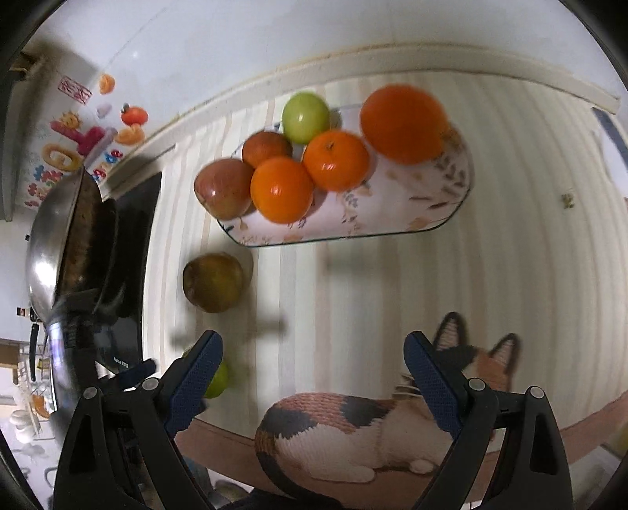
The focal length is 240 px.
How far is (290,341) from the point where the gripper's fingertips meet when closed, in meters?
0.11

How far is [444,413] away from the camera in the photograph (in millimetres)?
65

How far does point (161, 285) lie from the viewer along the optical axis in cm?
31.7

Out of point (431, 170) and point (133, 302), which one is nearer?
point (431, 170)

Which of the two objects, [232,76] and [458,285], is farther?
[232,76]

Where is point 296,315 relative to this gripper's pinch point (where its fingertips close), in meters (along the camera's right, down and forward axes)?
(-0.016, 0.012, 0.106)

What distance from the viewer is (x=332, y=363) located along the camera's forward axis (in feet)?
0.70

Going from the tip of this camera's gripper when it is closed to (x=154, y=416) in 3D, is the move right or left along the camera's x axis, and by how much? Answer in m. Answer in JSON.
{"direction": "left", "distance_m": 0.049}

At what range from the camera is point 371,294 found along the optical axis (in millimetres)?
214

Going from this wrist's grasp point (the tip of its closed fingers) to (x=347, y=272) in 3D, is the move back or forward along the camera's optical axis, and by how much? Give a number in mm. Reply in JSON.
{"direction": "forward", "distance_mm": 96}

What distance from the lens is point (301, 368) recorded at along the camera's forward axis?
0.734 feet

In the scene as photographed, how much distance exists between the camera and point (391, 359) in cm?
19.8

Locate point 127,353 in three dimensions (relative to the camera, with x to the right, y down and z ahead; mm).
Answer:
(-335, 159, 325)

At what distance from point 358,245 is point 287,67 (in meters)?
0.28

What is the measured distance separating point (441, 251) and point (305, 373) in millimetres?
173

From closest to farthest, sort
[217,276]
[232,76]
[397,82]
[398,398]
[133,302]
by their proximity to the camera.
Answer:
[398,398]
[217,276]
[397,82]
[232,76]
[133,302]

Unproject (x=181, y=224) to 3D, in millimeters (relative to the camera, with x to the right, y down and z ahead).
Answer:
(-195, -63, 322)

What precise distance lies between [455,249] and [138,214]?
0.51 meters

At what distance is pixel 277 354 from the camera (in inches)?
9.23

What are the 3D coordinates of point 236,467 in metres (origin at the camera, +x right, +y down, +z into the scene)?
(-0.099, 0.262, 0.223)

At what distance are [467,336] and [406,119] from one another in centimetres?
19.2

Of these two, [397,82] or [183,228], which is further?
[183,228]

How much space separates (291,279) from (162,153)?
0.42m

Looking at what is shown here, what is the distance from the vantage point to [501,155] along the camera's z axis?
186mm

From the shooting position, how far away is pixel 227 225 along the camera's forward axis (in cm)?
25.2

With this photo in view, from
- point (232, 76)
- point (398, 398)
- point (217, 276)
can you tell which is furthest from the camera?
point (232, 76)

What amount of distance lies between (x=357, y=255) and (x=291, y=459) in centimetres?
23.4
